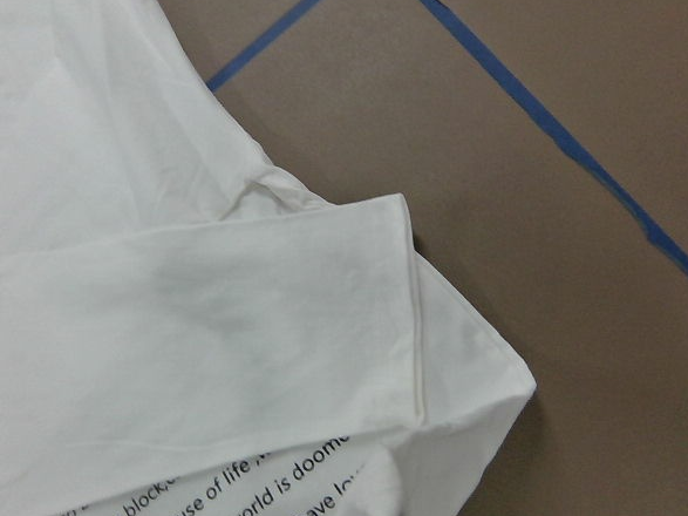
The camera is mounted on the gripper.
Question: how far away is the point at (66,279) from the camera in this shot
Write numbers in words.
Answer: Thirteen inches.

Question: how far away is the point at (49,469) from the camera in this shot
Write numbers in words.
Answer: Twelve inches.

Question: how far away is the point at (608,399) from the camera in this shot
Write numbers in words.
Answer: Eleven inches.

